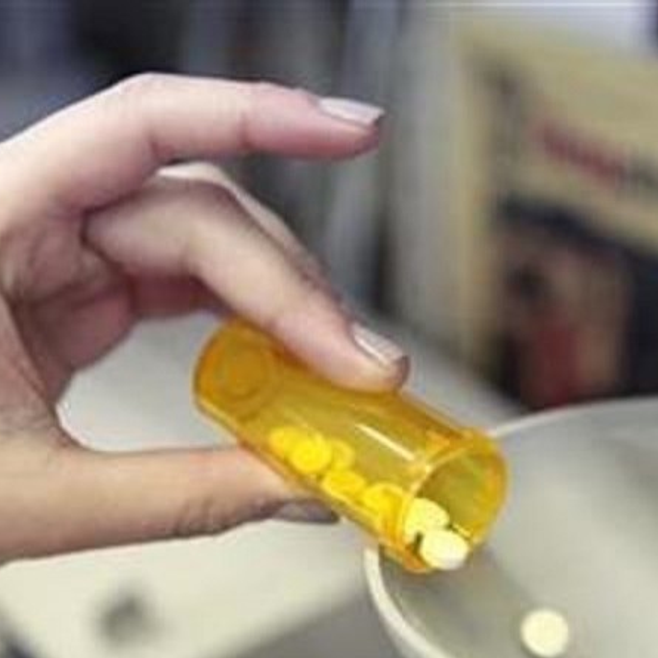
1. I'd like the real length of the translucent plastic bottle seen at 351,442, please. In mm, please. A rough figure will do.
63
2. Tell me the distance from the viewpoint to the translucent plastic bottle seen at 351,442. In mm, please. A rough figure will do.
564
